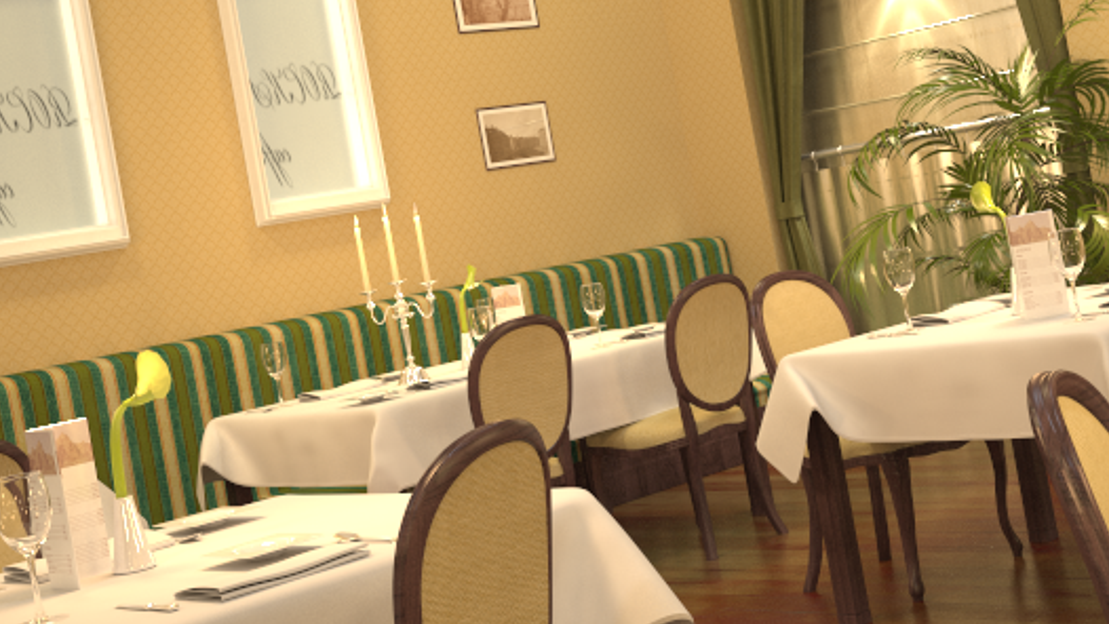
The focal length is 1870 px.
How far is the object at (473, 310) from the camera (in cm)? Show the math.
Edges: (469, 264), (475, 346)
True size ≈ 30.6 cm
Size in pixels = √((475 − 469)² + (346 − 264)²) = 82 px
Depth = focal length × true size ÷ size in pixels = 1870 × 30.6 ÷ 82 = 697.8 cm
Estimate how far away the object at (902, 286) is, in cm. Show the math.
Edges: (899, 242), (906, 331)
True size ≈ 24.9 cm
Size in pixels = √((906 − 899)² + (331 − 242)²) = 89 px
Depth = focal length × true size ÷ size in pixels = 1870 × 24.9 ÷ 89 = 523.2 cm
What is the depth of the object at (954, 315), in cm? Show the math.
Edges: (911, 320), (1008, 305)
True size ≈ 27.8 cm
Size in pixels = √((1008 − 911)² + (320 − 305)²) = 98 px
Depth = focal length × true size ÷ size in pixels = 1870 × 27.8 ÷ 98 = 530.5 cm
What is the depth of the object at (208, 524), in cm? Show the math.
Edges: (168, 537), (256, 515)
True size ≈ 17.6 cm
Size in pixels = √((256 − 168)² + (537 − 515)²) = 91 px
Depth = focal length × true size ÷ size in pixels = 1870 × 17.6 ÷ 91 = 361.7 cm
